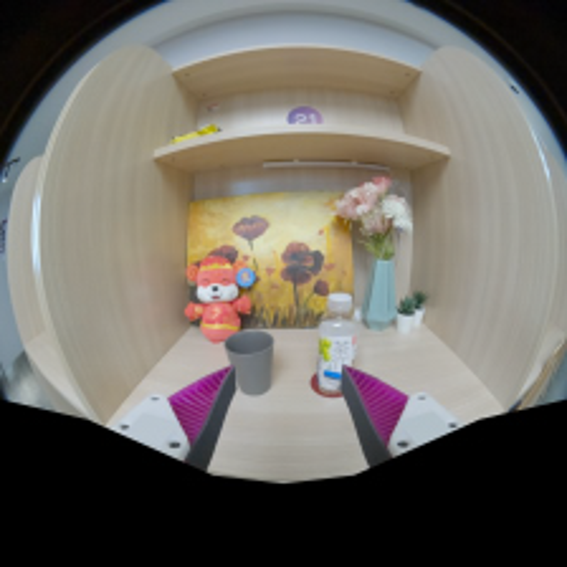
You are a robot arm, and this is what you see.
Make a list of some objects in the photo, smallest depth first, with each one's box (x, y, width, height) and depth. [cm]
- clear plastic bottle: [316, 294, 41, 98], 32.6 cm
- yellow object: [170, 124, 50, 20], 41.4 cm
- gray cup: [225, 332, 48, 63], 41.7 cm
- red plush toy: [185, 256, 71, 86], 55.5 cm
- small potted plant: [397, 296, 18, 38], 55.8 cm
- blue vase: [362, 258, 35, 74], 56.1 cm
- small potted plant: [413, 291, 15, 36], 57.0 cm
- purple round sticker: [289, 106, 35, 18], 58.1 cm
- yellow flower painting: [187, 192, 167, 137], 62.4 cm

